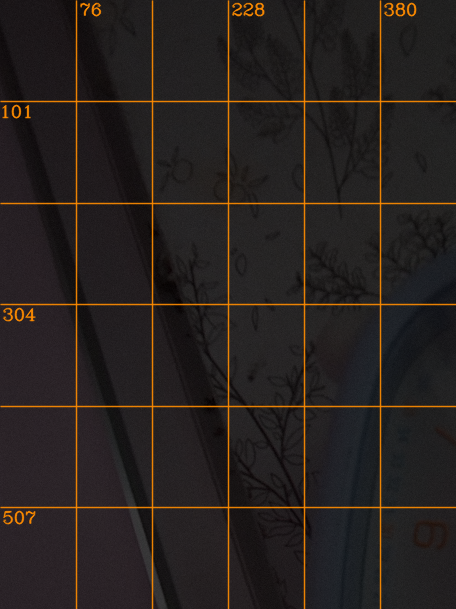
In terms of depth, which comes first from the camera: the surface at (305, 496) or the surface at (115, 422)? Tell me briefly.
The surface at (305, 496) is closest.
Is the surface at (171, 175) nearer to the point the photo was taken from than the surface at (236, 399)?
no
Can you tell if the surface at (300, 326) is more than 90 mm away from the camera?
yes
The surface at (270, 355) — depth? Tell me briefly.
About 159 mm.
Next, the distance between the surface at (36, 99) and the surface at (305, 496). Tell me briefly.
Somewhere around 142 mm.
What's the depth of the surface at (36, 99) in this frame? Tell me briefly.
That's 223 mm.
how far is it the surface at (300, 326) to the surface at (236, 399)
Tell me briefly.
Approximately 23 mm.
